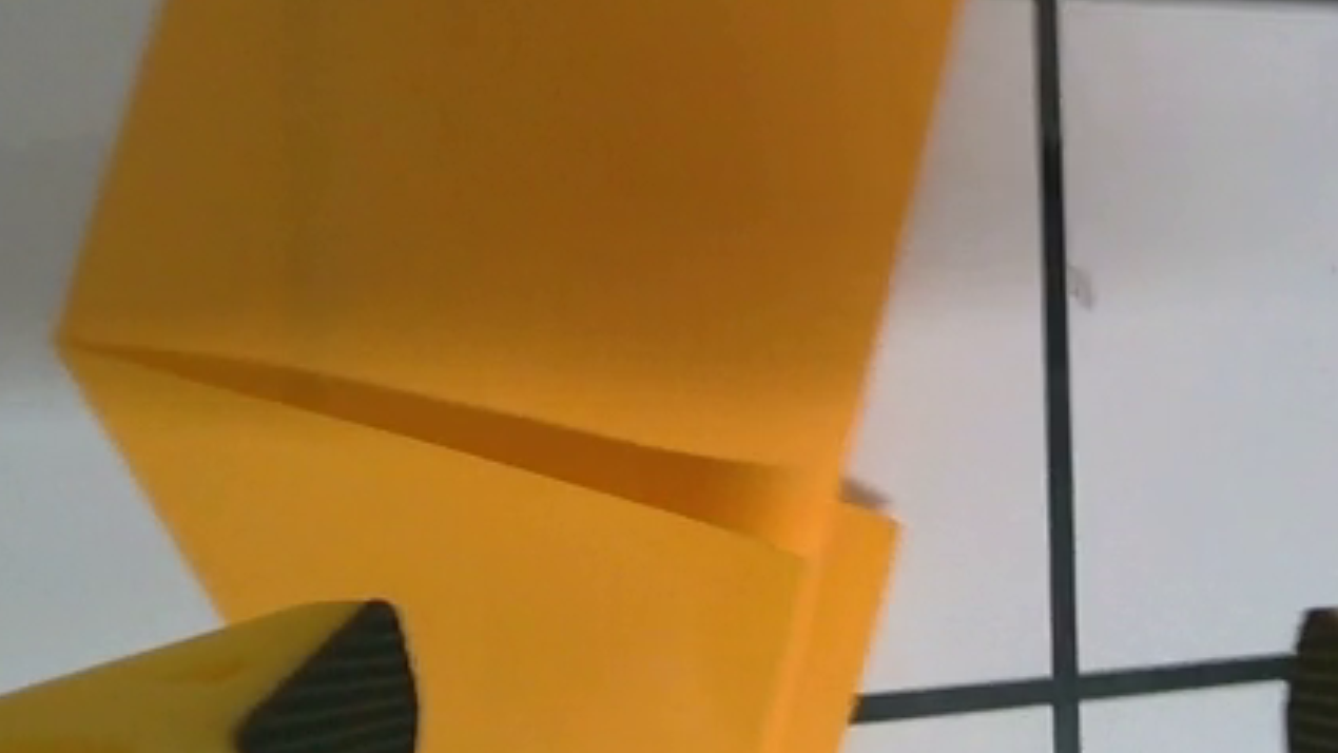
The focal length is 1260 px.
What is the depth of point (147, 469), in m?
0.15
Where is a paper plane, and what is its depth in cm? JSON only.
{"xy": [539, 137], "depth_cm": 16.2}
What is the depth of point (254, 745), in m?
0.07
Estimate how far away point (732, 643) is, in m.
0.16
